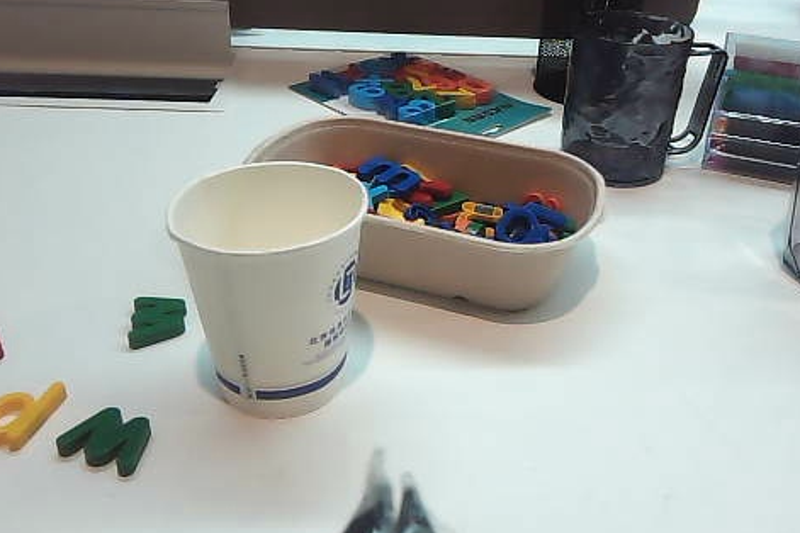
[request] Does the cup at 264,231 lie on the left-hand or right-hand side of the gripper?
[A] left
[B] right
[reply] A
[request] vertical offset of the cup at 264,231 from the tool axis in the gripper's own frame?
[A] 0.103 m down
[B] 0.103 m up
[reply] A
